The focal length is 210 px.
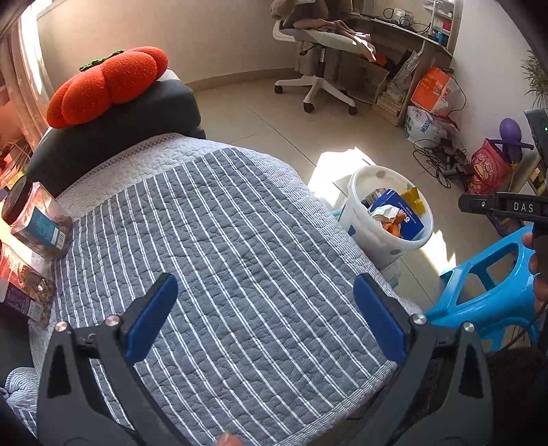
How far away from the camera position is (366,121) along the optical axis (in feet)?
3.722

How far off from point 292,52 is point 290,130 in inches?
40.62

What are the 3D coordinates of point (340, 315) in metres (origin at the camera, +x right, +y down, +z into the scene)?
(0.102, 0.133, 0.247)

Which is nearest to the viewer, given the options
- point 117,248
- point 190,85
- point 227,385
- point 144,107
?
point 227,385

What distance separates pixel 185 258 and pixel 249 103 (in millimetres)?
1134

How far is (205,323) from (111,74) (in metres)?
0.498

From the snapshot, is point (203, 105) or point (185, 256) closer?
point (185, 256)

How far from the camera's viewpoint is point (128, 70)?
0.959 ft

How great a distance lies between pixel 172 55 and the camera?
1.002 m

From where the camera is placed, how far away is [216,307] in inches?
9.85

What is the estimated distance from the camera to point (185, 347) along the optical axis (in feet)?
0.705

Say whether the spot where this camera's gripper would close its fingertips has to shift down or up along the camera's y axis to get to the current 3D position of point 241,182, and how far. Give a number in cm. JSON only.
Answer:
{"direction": "up", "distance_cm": 9.5}

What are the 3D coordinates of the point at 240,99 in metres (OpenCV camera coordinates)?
(-0.150, -0.741, 1.191)

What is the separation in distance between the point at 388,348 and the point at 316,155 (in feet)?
2.902

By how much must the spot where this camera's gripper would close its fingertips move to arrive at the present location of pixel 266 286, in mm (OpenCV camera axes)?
(3, 60, 144)

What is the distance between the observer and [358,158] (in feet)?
2.904

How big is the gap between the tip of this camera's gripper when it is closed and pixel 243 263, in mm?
166

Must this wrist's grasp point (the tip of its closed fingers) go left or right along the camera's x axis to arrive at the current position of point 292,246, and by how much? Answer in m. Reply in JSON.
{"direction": "right", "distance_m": 0.042}

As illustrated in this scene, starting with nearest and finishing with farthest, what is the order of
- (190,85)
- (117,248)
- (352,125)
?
(117,248) < (352,125) < (190,85)

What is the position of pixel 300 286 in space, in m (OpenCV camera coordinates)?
(0.049, 0.096, 0.272)

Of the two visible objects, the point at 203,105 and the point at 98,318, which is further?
the point at 203,105

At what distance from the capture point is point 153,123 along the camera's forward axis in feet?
1.413

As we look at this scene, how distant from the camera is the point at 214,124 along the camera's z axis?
99.7 centimetres

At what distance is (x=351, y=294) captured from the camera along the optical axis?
0.860 ft

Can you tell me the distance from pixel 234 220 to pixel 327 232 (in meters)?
0.148

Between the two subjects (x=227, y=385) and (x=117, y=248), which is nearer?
(x=227, y=385)

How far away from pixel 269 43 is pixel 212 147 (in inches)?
57.05
